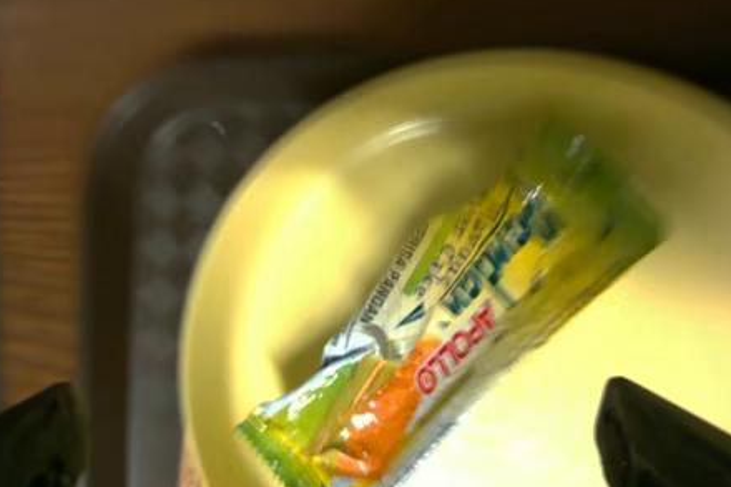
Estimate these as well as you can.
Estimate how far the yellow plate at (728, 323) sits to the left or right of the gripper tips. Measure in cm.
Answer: Right 10.0cm.
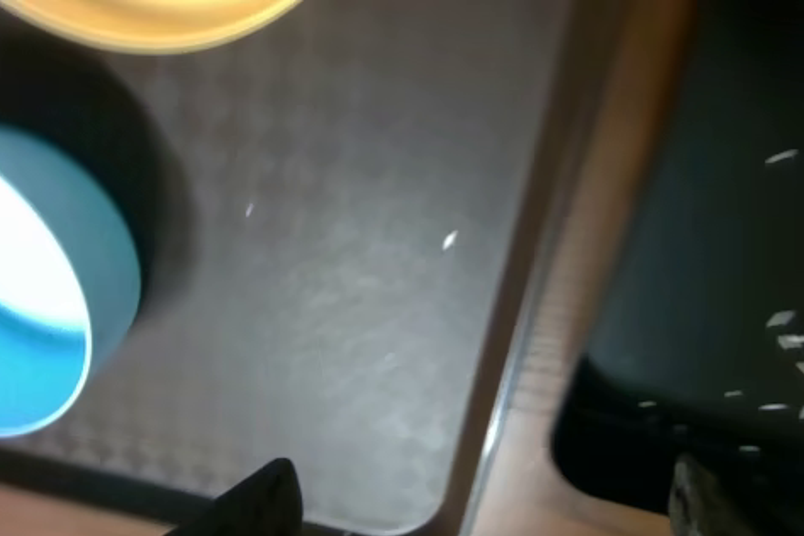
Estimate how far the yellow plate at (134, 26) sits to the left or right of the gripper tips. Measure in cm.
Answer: Left 11.5cm.
